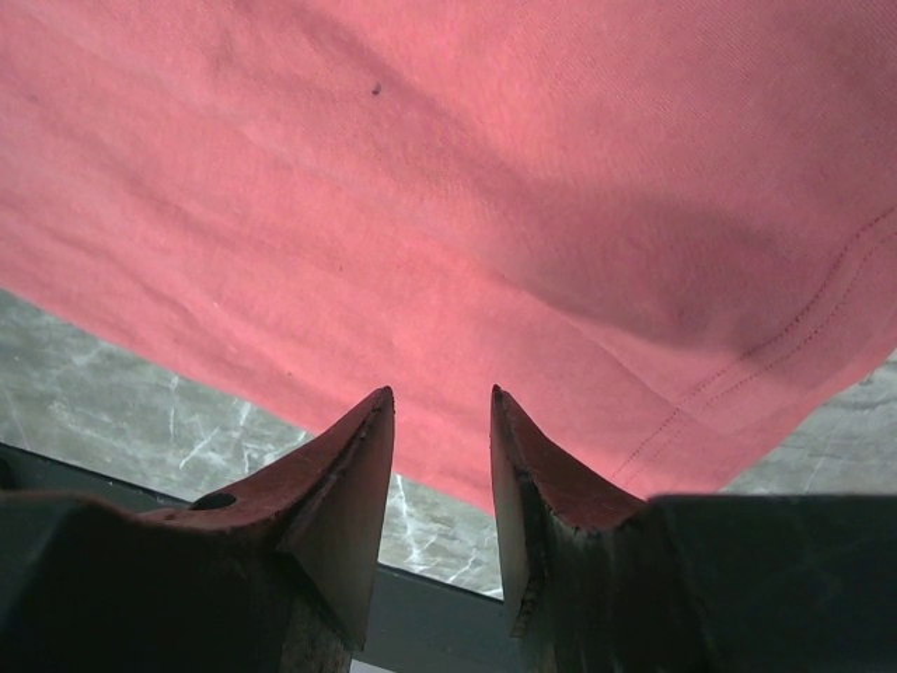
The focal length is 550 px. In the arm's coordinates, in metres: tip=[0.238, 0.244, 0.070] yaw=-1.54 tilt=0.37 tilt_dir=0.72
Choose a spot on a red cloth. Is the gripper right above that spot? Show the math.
Red cloth: pixel (611, 209)
Spot straight below the gripper: (485, 296)
Offset right in the image ≈ 0.039 m
Offset up in the image ≈ 0.036 m
Image right, in the arm's axes = (cos(yaw), sin(yaw)) = (cos(-1.54), sin(-1.54)) = (0.031, -1.000)
Image up, in the arm's axes = (-sin(yaw), cos(yaw)) = (1.000, 0.031)
Move = offset right × image right + offset up × image up = 0.039 × (0.031, -1.000) + 0.036 × (1.000, 0.031) = (0.037, -0.038) m
Target = tip + move = (0.238, 0.244) + (0.037, -0.038) = (0.275, 0.206) m
Distance to move = √(0.037² + (-0.038)²) = 0.053 m
Lined up (within 0.02 m)? 0.053 ≥ 0.02, so no
